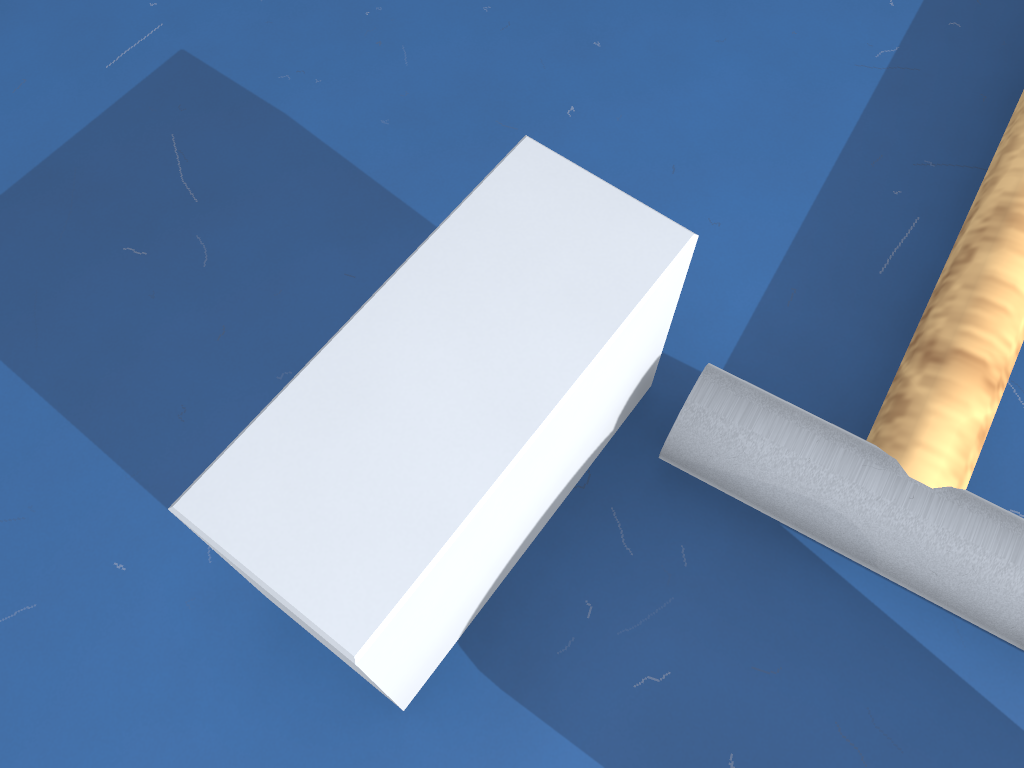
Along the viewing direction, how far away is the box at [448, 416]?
In camera coordinates, the box at [448, 416] has a depth of 16.2 centimeters.
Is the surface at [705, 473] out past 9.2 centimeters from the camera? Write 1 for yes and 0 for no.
1
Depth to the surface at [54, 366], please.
The surface at [54, 366] has a depth from the camera of 24.6 centimeters.
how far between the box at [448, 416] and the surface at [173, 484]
The distance of the box at [448, 416] from the surface at [173, 484] is about 10.5 centimeters.
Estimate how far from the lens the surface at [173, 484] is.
The depth of the surface at [173, 484] is 23.1 centimeters.
